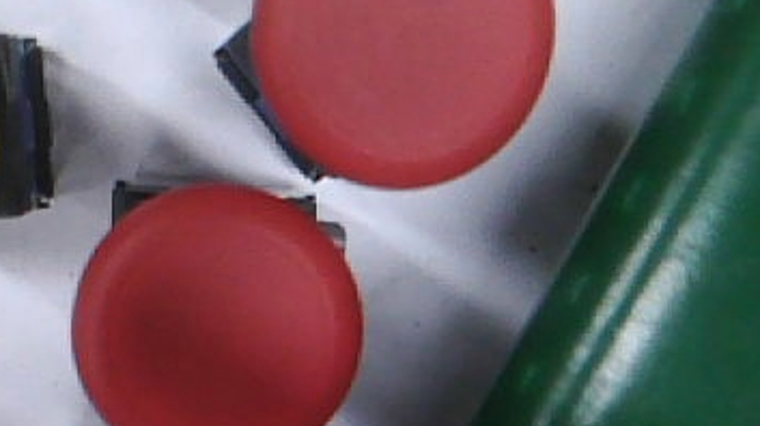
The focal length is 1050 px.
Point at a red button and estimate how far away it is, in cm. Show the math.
Location: (403, 9)
Endpoints: (252, 29), (552, 29)
Size in pixels = 552 - 252 = 300 px
Real size ≈ 3.7 cm
Depth = focal length * real size / size in pixels = 1050 * 3.7 / 300 = 12.9 cm
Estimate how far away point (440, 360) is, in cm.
21.9
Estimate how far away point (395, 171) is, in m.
0.135
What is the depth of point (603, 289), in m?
0.149
